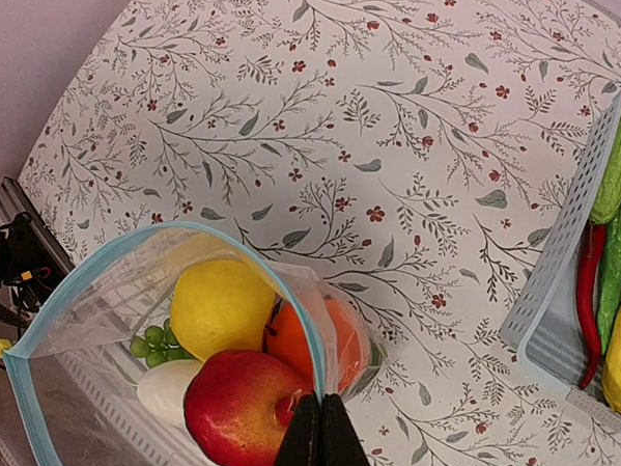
| the spot at <248, 112> or the spot at <528, 148> nearer camera | the spot at <528, 148> |
| the spot at <221, 323> vs the spot at <362, 69> closest | the spot at <221, 323> |
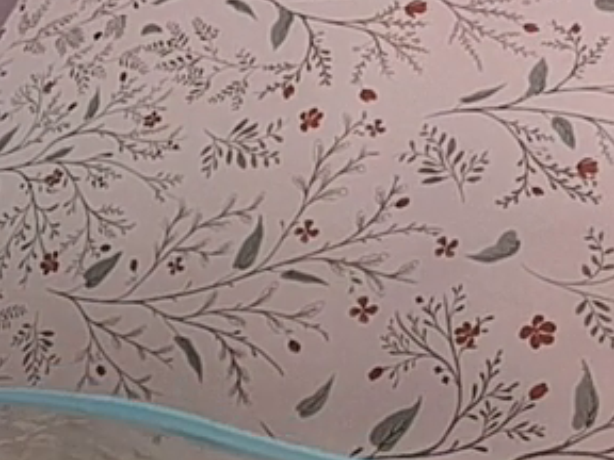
| the spot at <525, 363> or the spot at <448, 188> nearer camera | the spot at <525, 363> |
| the spot at <118, 299> vs the spot at <7, 15> closest | the spot at <118, 299> |
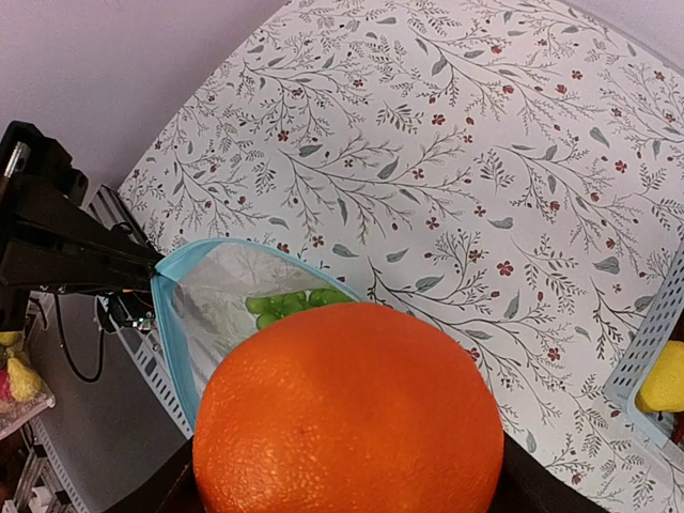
| the spot at <642, 196> or the spot at <312, 320> nearer camera | the spot at <312, 320> |
| the spot at <84, 188> vs the spot at <412, 144> closest | the spot at <84, 188> |
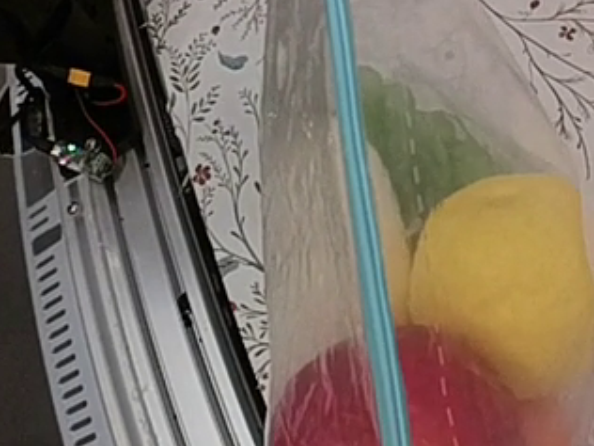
| the spot at <579, 51> or the spot at <44, 96> nearer camera | the spot at <579, 51> |
